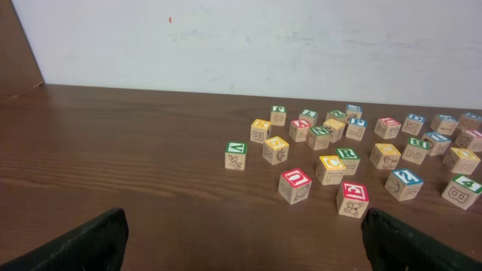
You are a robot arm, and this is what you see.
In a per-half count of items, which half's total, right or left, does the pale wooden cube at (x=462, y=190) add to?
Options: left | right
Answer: right
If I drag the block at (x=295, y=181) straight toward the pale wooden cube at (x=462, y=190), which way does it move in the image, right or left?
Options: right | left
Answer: right
